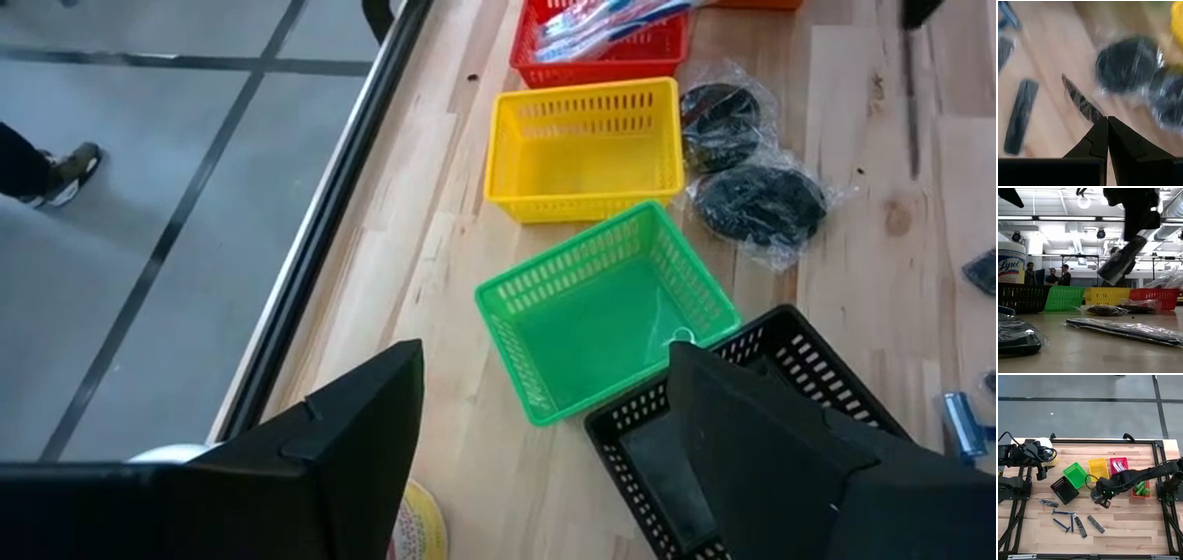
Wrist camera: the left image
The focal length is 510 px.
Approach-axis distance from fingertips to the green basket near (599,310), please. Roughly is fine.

Around 11 inches

